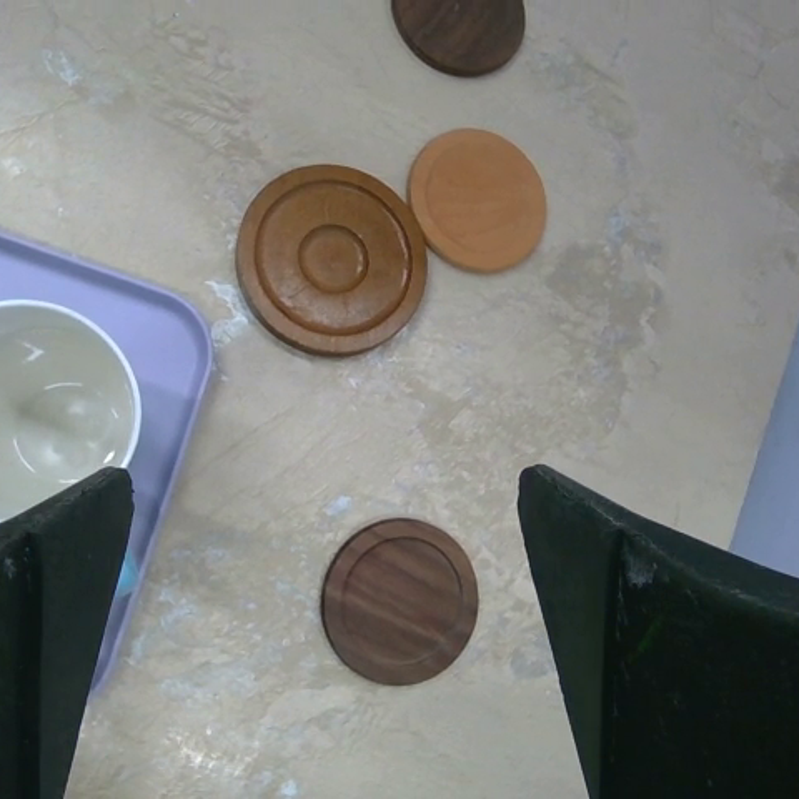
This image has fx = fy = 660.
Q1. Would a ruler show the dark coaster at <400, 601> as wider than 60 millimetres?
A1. Yep

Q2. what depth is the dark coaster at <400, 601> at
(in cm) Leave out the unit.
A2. 35.9

